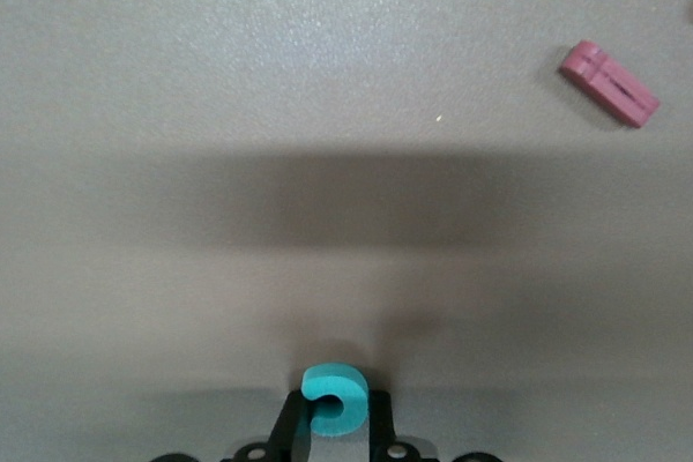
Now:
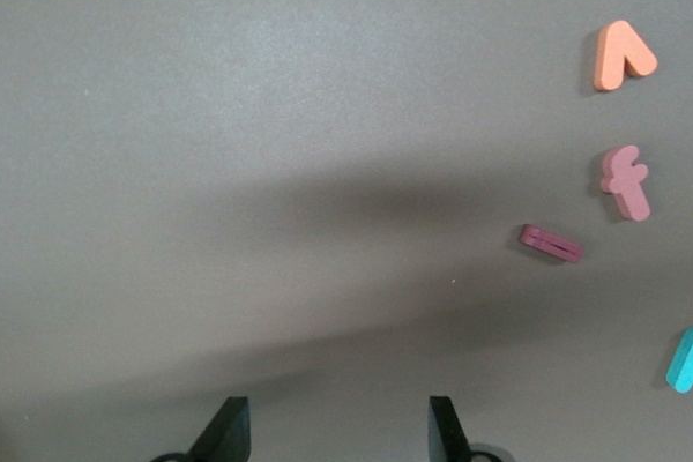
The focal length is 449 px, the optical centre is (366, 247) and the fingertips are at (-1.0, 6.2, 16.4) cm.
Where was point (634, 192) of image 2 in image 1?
out of view
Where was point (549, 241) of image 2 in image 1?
[608, 75]
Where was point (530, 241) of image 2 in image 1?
[580, 67]
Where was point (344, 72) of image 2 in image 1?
out of view
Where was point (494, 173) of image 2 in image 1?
out of view
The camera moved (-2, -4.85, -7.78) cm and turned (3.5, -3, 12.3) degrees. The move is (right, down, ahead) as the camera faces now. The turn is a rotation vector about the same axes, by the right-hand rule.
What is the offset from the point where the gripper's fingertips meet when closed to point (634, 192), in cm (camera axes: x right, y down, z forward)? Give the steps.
Match in image 1: out of view, so can't triangulate
Estimated depth ≈ 18.8 cm
Right of the camera ≈ 11.4 cm
Down from the camera ≈ -2.3 cm
Offset = (right, down, depth) - fingertips = (11.4, -2.3, 18.8) - (-1.0, 6.2, 16.4) = (12.4, -8.5, 2.4) cm
Would closing now pinch that exact spot? no
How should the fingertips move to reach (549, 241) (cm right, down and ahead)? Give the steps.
Match in image 1: (608, 75)
Lens distortion: small
Corrected for the turn = (608, 75) rotated by (-3.5, 3, -12.3) degrees = (593, 52)
Shift in y = 52 - 241 = -189 px
Pixels from centre = 52 - 247 = -195 px
Depth = (focal length × move down - pixels from centre × move ahead) / shift = (449 × (-4.85) - (-195) × (-7.78)) / (-189) = (-2177.65 - 1517.1) / (-189) = -3694.75 / (-189) = 19.5 cm
Right of the camera = (x - centre x) × depth / focal length = (549 - 366) × 19.5 / 449 = 7.9 cm
Down from the camera = (y - centre y) × depth / focal length = (241 - 247) × 19.5 / 449 = -0.3 cm
Offset = (right, down, depth) - fingertips = (7.9, -0.3, 19.5) - (-1.0, 6.2, 16.4) = (8.9, -6.5, 3.1) cm
Would closing now pinch that exact spot? no
